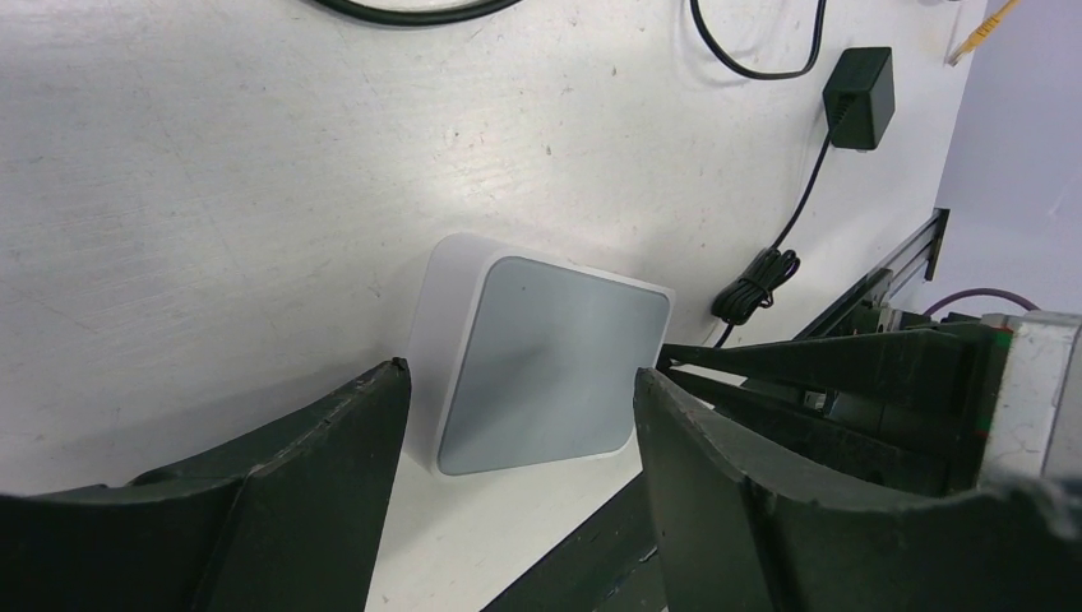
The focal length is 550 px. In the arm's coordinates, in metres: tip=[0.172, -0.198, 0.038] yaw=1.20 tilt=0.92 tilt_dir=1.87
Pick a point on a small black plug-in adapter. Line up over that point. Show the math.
Small black plug-in adapter: pixel (858, 92)
Spot straight below the gripper: (498, 365)
Offset right in the image ~ 0.264 m
Offset up in the image ~ 0.074 m
Image right, in the arm's axes = (cos(yaw), sin(yaw)) = (cos(1.20), sin(1.20)) = (0.362, 0.932)
Image up, in the arm's axes = (-sin(yaw), cos(yaw)) = (-0.932, 0.362)
Move = offset right * image right + offset up * image up = 0.264 * (0.362, 0.932) + 0.074 * (-0.932, 0.362) = (0.027, 0.273) m
Target = tip + move = (0.172, -0.198) + (0.027, 0.273) = (0.199, 0.075) m
Length of the move = sqrt(0.027**2 + 0.273**2) = 0.274 m
Lined up before moving (within 0.02 m)? 0.274 >= 0.02, so no
